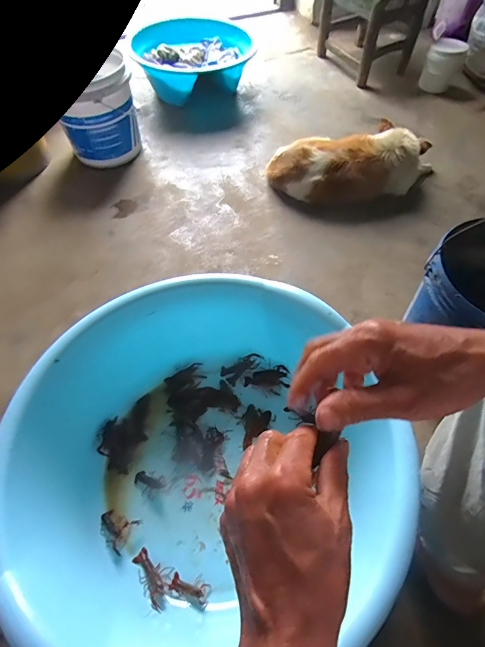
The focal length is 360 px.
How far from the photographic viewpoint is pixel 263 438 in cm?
26.5

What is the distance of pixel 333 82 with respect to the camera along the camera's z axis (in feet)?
4.49

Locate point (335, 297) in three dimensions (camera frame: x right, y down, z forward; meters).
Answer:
(0.225, -0.063, 0.863)

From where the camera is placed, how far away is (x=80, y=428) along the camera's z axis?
62.3 cm

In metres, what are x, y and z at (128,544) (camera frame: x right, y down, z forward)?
(-0.190, 0.369, 0.595)

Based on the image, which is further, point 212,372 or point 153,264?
point 153,264

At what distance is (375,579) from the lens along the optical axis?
400 millimetres

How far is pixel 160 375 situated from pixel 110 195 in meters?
0.63

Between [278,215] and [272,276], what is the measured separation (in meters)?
0.20

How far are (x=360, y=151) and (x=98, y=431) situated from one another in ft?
3.06

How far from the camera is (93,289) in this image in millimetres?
893

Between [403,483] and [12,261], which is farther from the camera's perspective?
[12,261]

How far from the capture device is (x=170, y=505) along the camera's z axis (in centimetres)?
63.1

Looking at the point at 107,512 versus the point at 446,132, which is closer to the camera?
the point at 107,512

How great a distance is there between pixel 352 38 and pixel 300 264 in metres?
1.23

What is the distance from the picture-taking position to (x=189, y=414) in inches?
27.70

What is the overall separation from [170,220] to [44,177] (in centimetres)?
43.8

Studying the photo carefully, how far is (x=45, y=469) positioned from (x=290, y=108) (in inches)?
52.53

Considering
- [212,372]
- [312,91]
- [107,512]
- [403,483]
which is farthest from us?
[312,91]

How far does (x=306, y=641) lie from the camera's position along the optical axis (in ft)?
0.60

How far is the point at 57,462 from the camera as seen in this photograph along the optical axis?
56.0 cm

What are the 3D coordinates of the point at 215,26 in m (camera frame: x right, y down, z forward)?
(-0.099, -1.073, 1.291)

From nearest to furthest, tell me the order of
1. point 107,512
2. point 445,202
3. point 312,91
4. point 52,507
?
point 52,507
point 107,512
point 445,202
point 312,91
